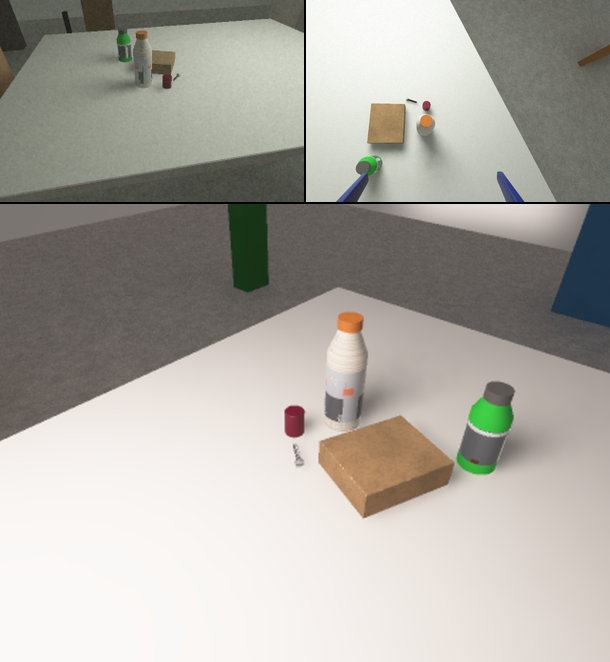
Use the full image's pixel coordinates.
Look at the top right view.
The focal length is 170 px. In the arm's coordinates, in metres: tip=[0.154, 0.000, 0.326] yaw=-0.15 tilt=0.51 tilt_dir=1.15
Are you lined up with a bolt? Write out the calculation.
Bolt: at (410, 100)
Going straight down, the gripper lands at: (422, 155)
Gap right in the image ≈ -0.040 m
Gap up in the image ≈ 0.175 m
Image right, in the arm's axes = (cos(yaw), sin(yaw)) = (cos(-0.15), sin(-0.15)) = (0.989, -0.149)
Image up, in the arm's axes = (-sin(yaw), cos(yaw)) = (0.149, 0.989)
Move = gap right * image right + gap up * image up = -0.040 * (0.989, -0.149) + 0.175 * (0.149, 0.989) = (-0.013, 0.179) m
New position = tip + move = (0.154, 0.000) + (-0.013, 0.179) = (0.141, 0.179) m
Length of the move = sqrt((-0.013)^2 + 0.179^2) = 0.179 m
Lined up (within 0.02 m)? 0.179 >= 0.02, so no
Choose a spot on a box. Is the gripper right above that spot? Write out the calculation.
Box: at (386, 124)
Going straight down, the gripper lands at: (422, 155)
Gap right in the image ≈ -0.105 m
Gap up in the image ≈ 0.093 m
Image right, in the arm's axes = (cos(yaw), sin(yaw)) = (cos(-0.15), sin(-0.15)) = (0.989, -0.149)
Image up, in the arm's axes = (-sin(yaw), cos(yaw)) = (0.149, 0.989)
Move = gap right * image right + gap up * image up = -0.105 * (0.989, -0.149) + 0.093 * (0.149, 0.989) = (-0.090, 0.108) m
New position = tip + move = (0.154, 0.000) + (-0.090, 0.108) = (0.064, 0.108) m
Length of the move = sqrt((-0.090)^2 + 0.108^2) = 0.141 m
Lined up (within 0.02 m)? 0.141 >= 0.02, so no
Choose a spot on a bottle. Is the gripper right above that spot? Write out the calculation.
Bottle: at (425, 124)
Going straight down, the gripper lands at: (422, 155)
Gap right in the image ≈ 0.003 m
Gap up in the image ≈ 0.077 m
Image right, in the arm's axes = (cos(yaw), sin(yaw)) = (cos(-0.15), sin(-0.15)) = (0.989, -0.149)
Image up, in the arm's axes = (-sin(yaw), cos(yaw)) = (0.149, 0.989)
Move = gap right * image right + gap up * image up = 0.003 * (0.989, -0.149) + 0.077 * (0.149, 0.989) = (0.014, 0.076) m
New position = tip + move = (0.154, 0.000) + (0.014, 0.076) = (0.168, 0.076) m
Length of the move = sqrt(0.014^2 + 0.076^2) = 0.077 m
Lined up (within 0.02 m)? 0.077 >= 0.02, so no
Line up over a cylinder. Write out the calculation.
Cylinder: at (426, 105)
Going straight down, the gripper lands at: (422, 155)
Gap right in the image ≈ 0.012 m
Gap up in the image ≈ 0.150 m
Image right, in the arm's axes = (cos(yaw), sin(yaw)) = (cos(-0.15), sin(-0.15)) = (0.989, -0.149)
Image up, in the arm's axes = (-sin(yaw), cos(yaw)) = (0.149, 0.989)
Move = gap right * image right + gap up * image up = 0.012 * (0.989, -0.149) + 0.150 * (0.149, 0.989) = (0.034, 0.147) m
New position = tip + move = (0.154, 0.000) + (0.034, 0.147) = (0.188, 0.147) m
Length of the move = sqrt(0.034^2 + 0.147^2) = 0.151 m
Already lined up (within 0.02 m)? 0.151 >= 0.02, so no
